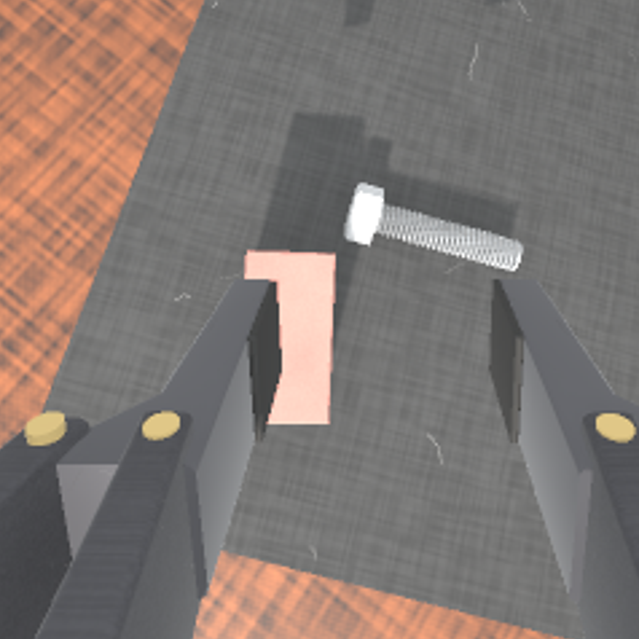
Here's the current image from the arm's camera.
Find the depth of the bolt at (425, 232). 8.2 in
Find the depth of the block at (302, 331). 7.2 in
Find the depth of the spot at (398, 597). 9.1 in
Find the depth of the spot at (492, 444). 9.0 in
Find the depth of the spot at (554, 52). 8.7 in
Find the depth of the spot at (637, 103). 8.8 in
